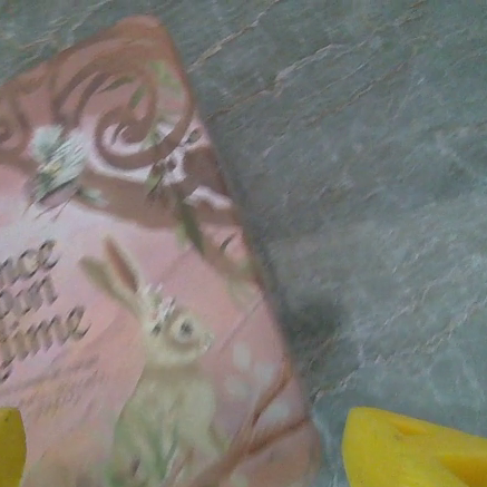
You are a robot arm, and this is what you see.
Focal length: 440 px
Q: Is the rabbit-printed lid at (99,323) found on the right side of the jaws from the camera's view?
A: Nope.
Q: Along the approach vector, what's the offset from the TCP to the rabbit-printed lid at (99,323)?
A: About 0.059 m.
